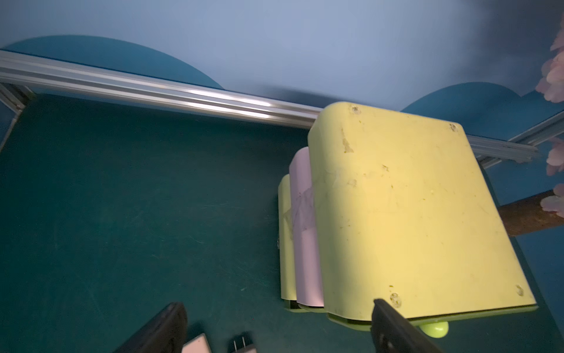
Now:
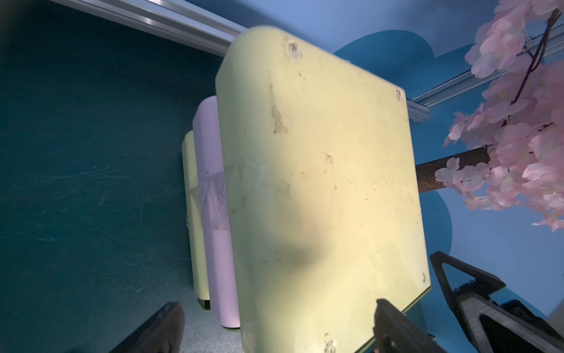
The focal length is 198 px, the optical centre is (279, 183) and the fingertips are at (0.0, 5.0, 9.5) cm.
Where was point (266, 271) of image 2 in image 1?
[342, 234]
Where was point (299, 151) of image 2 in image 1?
[361, 159]
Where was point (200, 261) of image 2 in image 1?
[288, 268]
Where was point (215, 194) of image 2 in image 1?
[304, 205]
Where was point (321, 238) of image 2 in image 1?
[381, 216]
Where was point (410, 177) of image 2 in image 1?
[479, 191]
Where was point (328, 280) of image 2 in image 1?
[390, 246]
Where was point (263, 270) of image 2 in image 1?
[339, 233]
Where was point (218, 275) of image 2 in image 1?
[305, 263]
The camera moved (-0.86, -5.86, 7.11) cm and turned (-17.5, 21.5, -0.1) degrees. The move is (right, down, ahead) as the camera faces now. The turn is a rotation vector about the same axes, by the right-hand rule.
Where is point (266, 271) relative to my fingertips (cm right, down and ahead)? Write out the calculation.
In image 1: (342, 234)
Lens distortion: small
Without the rotation = (342, 234) rotated by (17.5, -21.5, 0.1) degrees = (264, 171)
Shift in y = 171 - 271 = -100 px
Pixels from centre = 171 - 183 = -12 px
Depth = (focal length × move down - pixels from centre × move ahead) / shift = (198 × (-5.86) - (-12) × 7.11) / (-100) = (-1160.28 - (-85.32)) / (-100) = -1074.96 / (-100) = 10.7 cm
Right of the camera ≈ -0.7 cm
Down from the camera ≈ 4.5 cm
From the fingertips = (right, down, depth) - fingertips = (-0.7, 4.5, 10.7) - (0.0, 5.0, 9.5) = (-0.7, -0.5, 1.2) cm
Between the fingers? maybe
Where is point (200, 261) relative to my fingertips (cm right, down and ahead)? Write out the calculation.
In image 1: (288, 268)
Lens distortion: small
Without the rotation = (288, 268) rotated by (17.5, -21.5, 0.1) degrees = (213, 205)
Shift in y = 205 - 261 = -56 px
Pixels from centre = 205 - 183 = 22 px
Depth = (focal length × move down - pixels from centre × move ahead) / shift = (198 × (-5.86) - 22 × 7.11) / (-56) = (-1160.28 - 156.42) / (-56) = -1316.7 / (-56) = 23.5 cm
Right of the camera ≈ -9.4 cm
Down from the camera ≈ 8.7 cm
From the fingertips = (right, down, depth) - fingertips = (-9.4, 8.7, 23.5) - (0.0, 5.0, 9.5) = (-9.4, 3.7, 14.0) cm
Between the fingers? no
